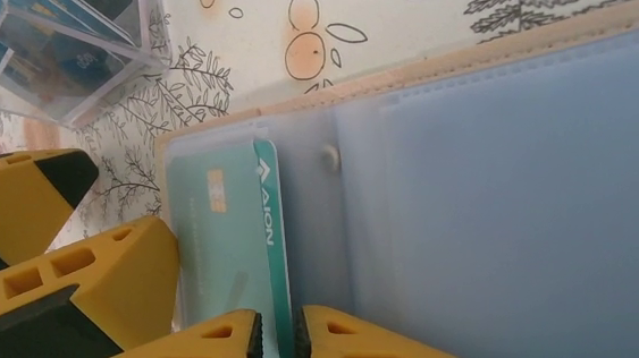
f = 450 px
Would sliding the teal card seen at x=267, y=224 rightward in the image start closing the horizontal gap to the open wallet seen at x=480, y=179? yes
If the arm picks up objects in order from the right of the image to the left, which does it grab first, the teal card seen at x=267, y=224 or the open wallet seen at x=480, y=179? the open wallet
